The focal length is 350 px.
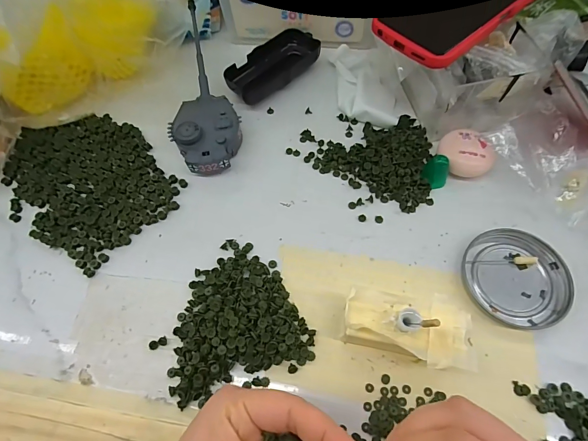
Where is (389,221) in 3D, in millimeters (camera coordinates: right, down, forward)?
(85, 1, 309)

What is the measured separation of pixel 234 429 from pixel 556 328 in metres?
0.243

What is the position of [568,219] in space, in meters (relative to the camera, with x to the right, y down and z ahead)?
(0.235, -0.001, 0.298)

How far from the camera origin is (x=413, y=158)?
0.330 meters

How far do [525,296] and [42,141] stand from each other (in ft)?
1.563

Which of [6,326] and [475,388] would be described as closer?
[475,388]

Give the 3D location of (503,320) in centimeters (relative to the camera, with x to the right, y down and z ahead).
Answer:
(16.0, 7.6, 26.7)

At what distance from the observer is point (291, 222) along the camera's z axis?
31.5 cm

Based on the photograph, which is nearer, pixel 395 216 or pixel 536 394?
pixel 536 394

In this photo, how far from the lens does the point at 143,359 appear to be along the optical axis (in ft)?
0.875

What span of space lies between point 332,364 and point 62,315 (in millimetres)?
223

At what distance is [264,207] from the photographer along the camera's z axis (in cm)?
32.2

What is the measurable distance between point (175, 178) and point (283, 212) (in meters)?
0.113

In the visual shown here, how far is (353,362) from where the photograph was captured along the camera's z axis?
0.851 ft

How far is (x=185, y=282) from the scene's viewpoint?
0.289 meters

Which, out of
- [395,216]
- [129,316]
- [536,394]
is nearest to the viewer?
[536,394]

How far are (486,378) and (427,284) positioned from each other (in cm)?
7.5

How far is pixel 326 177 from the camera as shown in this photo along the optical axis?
33.4cm

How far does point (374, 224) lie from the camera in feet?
1.010

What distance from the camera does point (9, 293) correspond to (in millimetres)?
296

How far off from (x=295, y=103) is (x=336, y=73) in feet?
0.192

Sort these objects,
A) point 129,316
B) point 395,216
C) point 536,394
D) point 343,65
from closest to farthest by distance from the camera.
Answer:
point 536,394
point 129,316
point 395,216
point 343,65

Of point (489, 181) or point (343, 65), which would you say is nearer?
point (489, 181)
